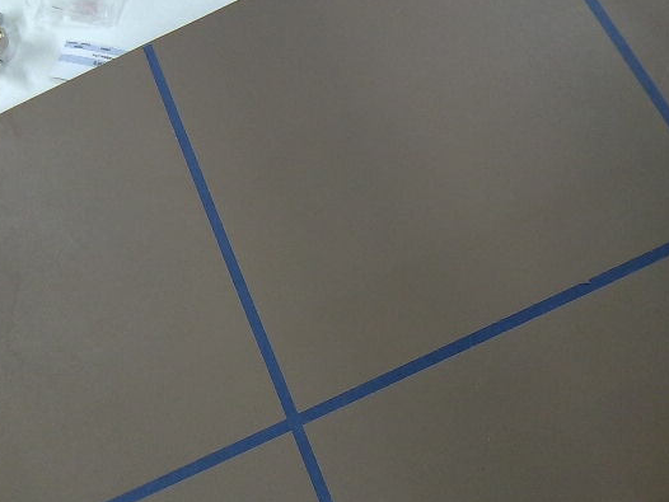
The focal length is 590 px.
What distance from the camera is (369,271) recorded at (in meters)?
0.515

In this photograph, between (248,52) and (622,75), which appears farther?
(248,52)

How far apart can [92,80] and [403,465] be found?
475 mm

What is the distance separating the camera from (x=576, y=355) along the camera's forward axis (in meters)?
0.474

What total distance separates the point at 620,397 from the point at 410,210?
0.745 feet

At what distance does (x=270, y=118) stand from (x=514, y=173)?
23.1 centimetres

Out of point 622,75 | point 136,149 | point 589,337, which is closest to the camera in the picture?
point 589,337

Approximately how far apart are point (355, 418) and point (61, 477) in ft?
0.852

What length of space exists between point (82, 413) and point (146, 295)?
0.116 m

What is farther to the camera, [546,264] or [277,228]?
[277,228]

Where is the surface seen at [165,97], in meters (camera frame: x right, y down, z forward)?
(-0.166, -0.152, 0.584)

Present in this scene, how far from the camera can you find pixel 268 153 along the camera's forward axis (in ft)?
1.817

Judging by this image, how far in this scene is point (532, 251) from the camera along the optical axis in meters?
0.498

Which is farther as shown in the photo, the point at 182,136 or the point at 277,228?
the point at 182,136

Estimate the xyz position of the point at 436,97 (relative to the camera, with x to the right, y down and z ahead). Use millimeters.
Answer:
(95, -142, 541)

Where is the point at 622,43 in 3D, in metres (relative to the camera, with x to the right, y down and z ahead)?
(0.261, -0.188, 0.525)

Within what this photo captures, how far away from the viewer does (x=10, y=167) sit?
1.943 feet

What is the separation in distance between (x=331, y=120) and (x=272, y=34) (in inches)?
4.39

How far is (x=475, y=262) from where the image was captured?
0.503 metres

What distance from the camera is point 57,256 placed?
0.562 metres

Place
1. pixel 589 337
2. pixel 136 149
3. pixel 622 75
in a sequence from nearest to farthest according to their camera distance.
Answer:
pixel 589 337
pixel 622 75
pixel 136 149

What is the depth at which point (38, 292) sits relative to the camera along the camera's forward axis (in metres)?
0.557

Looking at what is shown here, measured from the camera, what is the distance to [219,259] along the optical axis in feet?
1.765
